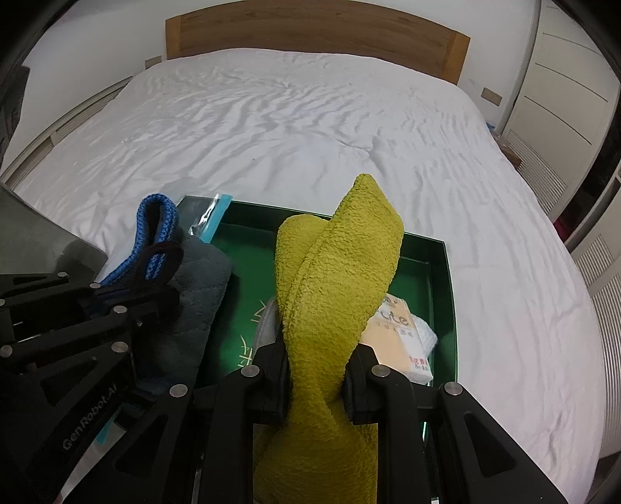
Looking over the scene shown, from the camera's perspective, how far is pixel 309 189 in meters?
0.274

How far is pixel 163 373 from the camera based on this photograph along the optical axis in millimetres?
118

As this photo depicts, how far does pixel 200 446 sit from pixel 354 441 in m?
0.055

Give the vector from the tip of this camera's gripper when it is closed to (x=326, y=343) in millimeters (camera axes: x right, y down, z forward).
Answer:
(3, -9, -47)

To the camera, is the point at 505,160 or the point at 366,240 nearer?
the point at 366,240

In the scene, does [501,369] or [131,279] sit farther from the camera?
[501,369]

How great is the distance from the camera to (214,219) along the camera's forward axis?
20.3 cm

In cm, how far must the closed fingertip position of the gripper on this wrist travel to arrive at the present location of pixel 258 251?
11.8

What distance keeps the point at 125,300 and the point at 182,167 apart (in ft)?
0.864

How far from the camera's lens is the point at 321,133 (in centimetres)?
37.6

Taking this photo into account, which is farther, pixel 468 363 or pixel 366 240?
pixel 468 363

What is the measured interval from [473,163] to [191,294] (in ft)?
1.837

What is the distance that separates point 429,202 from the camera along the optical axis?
11.23 inches

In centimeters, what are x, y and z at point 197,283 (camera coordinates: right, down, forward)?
(-8.4, 1.2, 16.1)

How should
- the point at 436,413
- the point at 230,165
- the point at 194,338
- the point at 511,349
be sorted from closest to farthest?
the point at 436,413
the point at 194,338
the point at 511,349
the point at 230,165

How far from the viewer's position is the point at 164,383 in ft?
0.375

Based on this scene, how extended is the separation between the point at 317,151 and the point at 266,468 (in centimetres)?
36.7

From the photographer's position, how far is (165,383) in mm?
115

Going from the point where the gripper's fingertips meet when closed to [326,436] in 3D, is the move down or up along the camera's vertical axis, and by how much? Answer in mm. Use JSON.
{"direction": "down", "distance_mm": 22}

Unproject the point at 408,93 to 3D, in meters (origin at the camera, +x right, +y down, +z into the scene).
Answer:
(0.331, -0.605, 0.627)

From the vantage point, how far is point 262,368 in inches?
3.18

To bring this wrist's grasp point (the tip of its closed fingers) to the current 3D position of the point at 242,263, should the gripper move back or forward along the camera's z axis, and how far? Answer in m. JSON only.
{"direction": "forward", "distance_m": 0.084}

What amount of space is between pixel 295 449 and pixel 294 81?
3.005 ft

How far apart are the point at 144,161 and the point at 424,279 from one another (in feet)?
1.402

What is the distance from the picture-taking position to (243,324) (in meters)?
0.182

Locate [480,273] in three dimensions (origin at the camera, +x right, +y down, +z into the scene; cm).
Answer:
(18.6, 0.8, 22.2)

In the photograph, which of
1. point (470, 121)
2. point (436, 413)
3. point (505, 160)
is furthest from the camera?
point (470, 121)
